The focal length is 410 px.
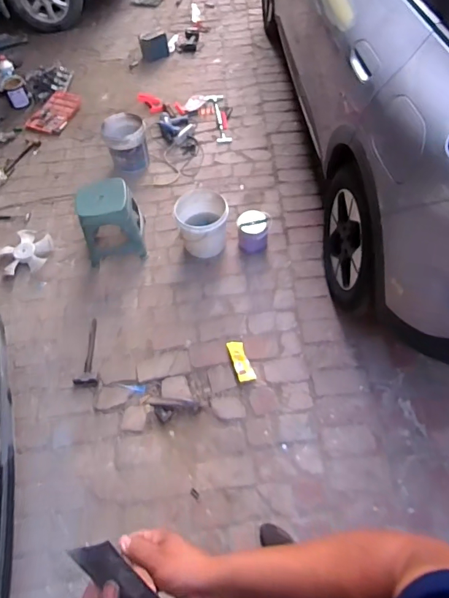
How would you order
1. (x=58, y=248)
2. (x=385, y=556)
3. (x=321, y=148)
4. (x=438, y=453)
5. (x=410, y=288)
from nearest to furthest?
(x=385, y=556)
(x=410, y=288)
(x=438, y=453)
(x=321, y=148)
(x=58, y=248)

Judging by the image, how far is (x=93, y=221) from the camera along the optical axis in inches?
79.59

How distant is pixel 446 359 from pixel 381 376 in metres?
0.279

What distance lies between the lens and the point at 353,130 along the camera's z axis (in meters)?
1.528

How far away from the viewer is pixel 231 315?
197.1 centimetres

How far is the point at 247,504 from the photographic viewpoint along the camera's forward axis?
152.3 cm

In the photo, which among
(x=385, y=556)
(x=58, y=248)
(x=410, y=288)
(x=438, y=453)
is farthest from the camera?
(x=58, y=248)

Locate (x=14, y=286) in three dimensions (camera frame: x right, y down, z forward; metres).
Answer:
(-1.102, -0.066, 2.154)

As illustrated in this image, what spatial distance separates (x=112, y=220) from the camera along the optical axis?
2.000 meters

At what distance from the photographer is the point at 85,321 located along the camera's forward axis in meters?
2.031

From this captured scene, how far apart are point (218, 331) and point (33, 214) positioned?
1.385 metres

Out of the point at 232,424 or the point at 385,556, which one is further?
the point at 232,424

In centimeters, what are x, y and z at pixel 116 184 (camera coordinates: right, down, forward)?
(-51.2, -54.7, 195.3)

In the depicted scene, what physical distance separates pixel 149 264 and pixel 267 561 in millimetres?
1819

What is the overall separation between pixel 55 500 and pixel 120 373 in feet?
1.804

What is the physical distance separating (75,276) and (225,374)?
980 mm

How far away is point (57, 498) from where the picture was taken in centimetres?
155.9

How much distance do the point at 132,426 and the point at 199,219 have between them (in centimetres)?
105.1

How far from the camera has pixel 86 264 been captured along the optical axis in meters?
2.202

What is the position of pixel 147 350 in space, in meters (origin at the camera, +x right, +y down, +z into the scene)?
(-0.358, 0.241, 1.910)

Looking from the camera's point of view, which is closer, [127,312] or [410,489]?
[410,489]

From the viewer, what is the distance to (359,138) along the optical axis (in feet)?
4.791

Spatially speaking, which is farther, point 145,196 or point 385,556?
point 145,196
